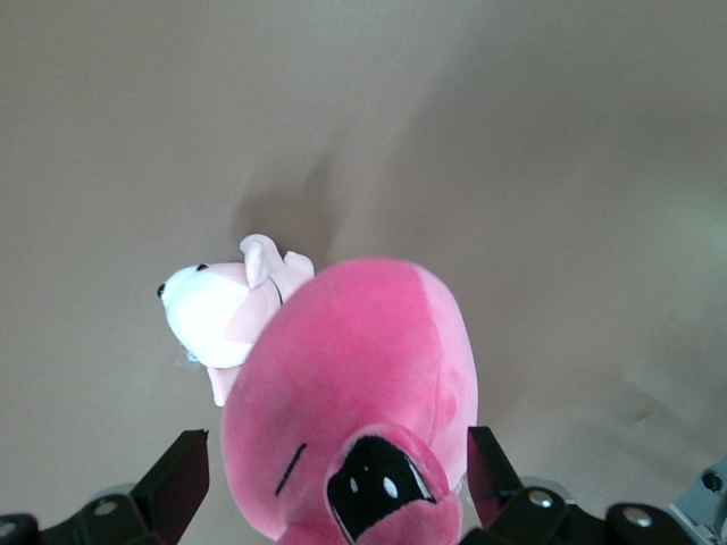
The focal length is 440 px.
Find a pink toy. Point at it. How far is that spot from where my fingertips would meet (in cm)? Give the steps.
Where the fingertips would meet: pixel (337, 434), depth ≈ 16.4 cm
Pink toy: pixel (349, 413), depth ≈ 17.0 cm
Forward = object depth - fingertip depth = 17.0 - 16.4 = 0.6 cm
Right of the fingertips ≈ 0.4 cm
Down from the fingertips ≈ -0.6 cm
Distance = sqrt(forward^2 + right^2 + down^2) = sqrt(0.6^2 + 0.4^2 + (-0.6)^2) = 0.9 cm
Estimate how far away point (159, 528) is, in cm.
11.7
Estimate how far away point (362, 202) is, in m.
0.533
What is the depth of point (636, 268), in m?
0.574
